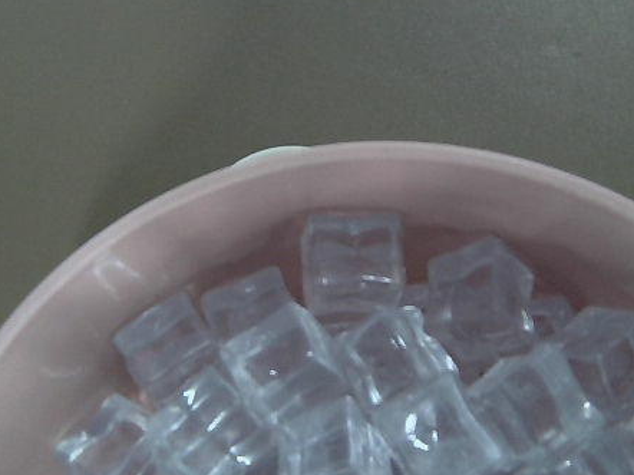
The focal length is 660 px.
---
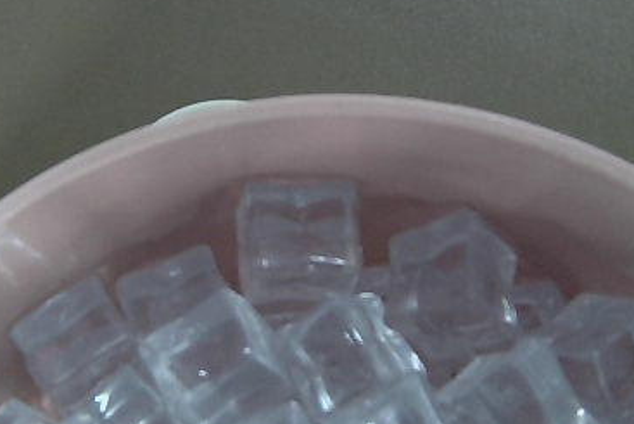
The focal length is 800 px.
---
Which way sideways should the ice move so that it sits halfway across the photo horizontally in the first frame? right
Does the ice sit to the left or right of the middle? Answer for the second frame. left
